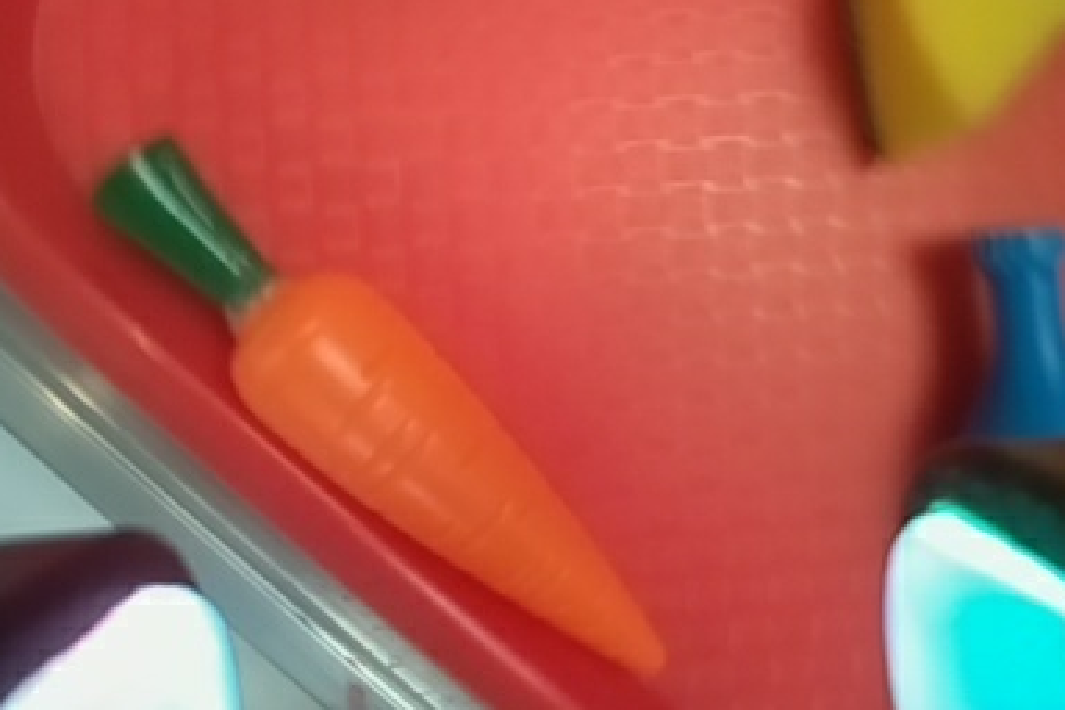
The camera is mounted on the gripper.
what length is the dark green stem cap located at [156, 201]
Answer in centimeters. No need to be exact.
about 3 centimeters
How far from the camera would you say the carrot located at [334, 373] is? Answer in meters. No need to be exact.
about 0.14 meters
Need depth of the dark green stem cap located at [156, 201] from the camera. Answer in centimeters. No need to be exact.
about 14 centimeters
